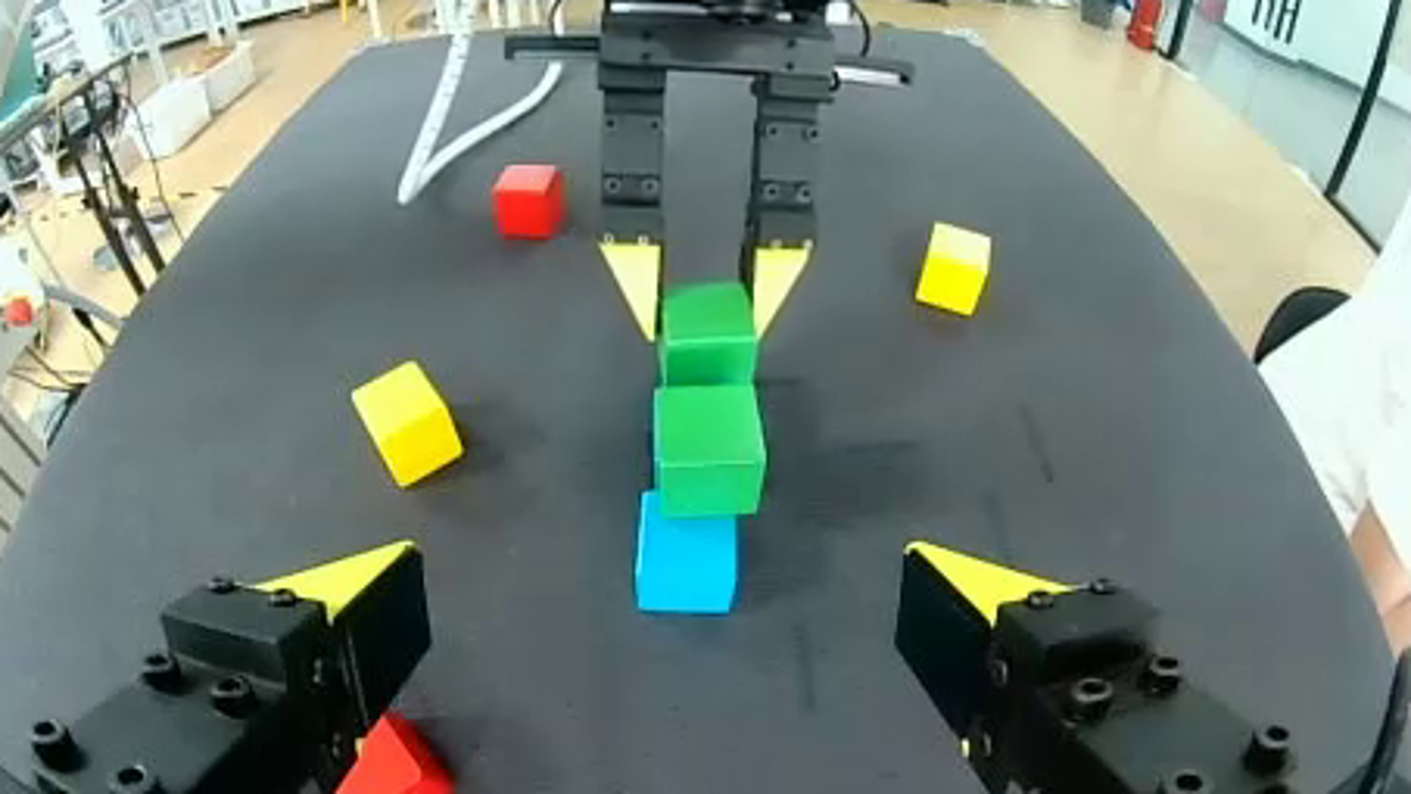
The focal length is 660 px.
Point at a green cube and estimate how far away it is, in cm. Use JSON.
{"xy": [705, 425], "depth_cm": 18.6}
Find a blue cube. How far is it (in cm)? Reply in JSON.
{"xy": [683, 577], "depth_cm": 18.7}
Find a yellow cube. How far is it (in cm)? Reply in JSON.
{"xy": [400, 406], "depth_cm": 22.6}
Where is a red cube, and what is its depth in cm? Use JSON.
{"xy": [531, 188], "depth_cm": 33.8}
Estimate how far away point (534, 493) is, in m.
0.236
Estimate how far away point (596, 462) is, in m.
0.248
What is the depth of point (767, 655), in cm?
19.1
